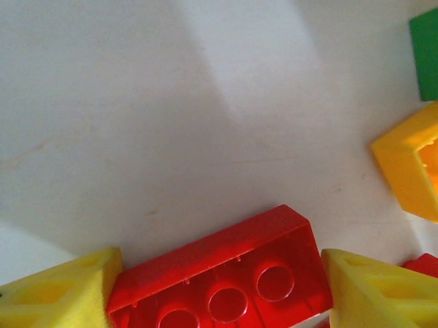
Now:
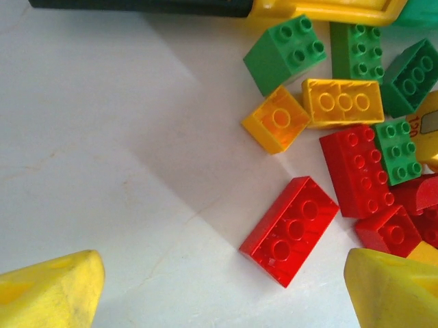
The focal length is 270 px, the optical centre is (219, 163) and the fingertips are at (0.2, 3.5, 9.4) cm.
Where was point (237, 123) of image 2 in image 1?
[363, 144]
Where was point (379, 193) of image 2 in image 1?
out of view
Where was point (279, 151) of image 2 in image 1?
[427, 217]
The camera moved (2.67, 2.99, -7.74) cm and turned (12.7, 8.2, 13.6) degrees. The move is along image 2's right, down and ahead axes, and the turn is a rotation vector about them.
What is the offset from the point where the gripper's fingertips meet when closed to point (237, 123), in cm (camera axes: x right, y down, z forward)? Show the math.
Match in image 1: (363, 144)
Lens distortion: small
With the camera's turn undone = (363, 144) rotated by (-12.7, -8.2, -13.6) degrees = (315, 176)
Disparity in x = 315 - 237 = 78 px
Pixels from centre = 315 - 219 = 96 px
Depth = (focal length · move right - pixels from centre · move ahead) / disparity = (270 · 2.67 - 96 · (-7.74)) / 78 = (720.9 - (-743.04)) / 78 = 1463.94 / 78 = 18.8 cm
Right of the camera = (x - centre x) · depth / focal length = (237 - 219) · 18.8 / 270 = 1.3 cm
Down from the camera = (y - centre y) · depth / focal length = (123 - 163) · 18.8 / 270 = -2.8 cm
Offset = (right, down, depth) - fingertips = (1.3, -2.8, 18.8) - (0.2, 3.5, 9.4) = (1.1, -6.3, 9.4) cm
Between the fingers? no
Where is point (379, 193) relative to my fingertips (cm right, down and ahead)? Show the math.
Match in image 1: out of view, so can't triangulate
Depth ≈ 19.0 cm
Right of the camera = (x - centre x) · depth / focal length = (379 - 219) · 19.0 / 270 = 11.3 cm
Down from the camera = (y - centre y) · depth / focal length = (193 - 163) · 19.0 / 270 = 2.1 cm
Offset = (right, down, depth) - fingertips = (11.3, 2.1, 19.0) - (0.2, 3.5, 9.4) = (11.1, -1.4, 9.6) cm
Between the fingers? no
